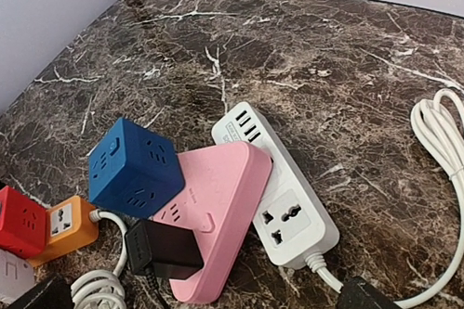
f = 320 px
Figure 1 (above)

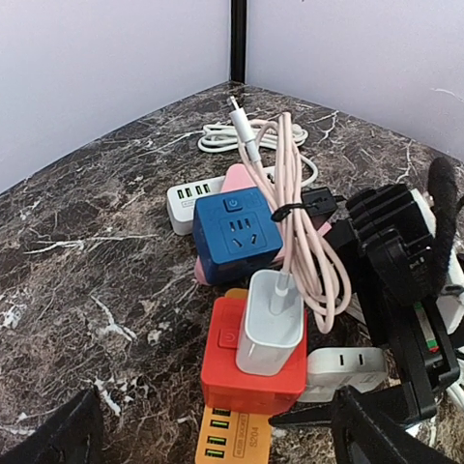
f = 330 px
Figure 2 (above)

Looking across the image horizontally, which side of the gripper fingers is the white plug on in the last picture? right
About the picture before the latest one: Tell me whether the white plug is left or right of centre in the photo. left
